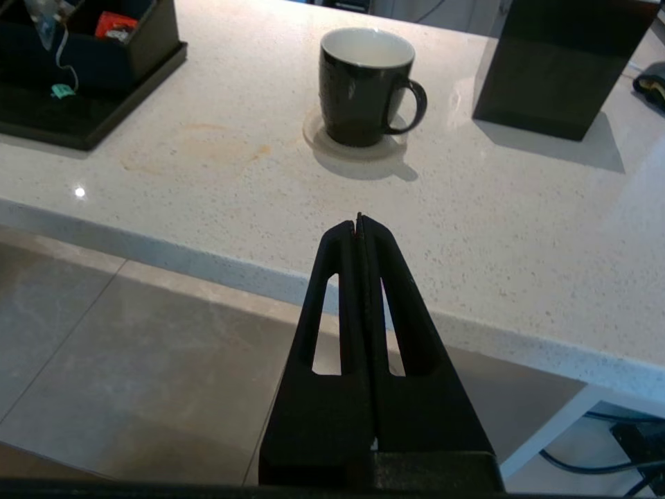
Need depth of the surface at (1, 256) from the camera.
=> 53.0 in
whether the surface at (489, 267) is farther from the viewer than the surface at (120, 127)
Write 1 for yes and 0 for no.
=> 0
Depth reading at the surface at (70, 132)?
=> 16.7 in
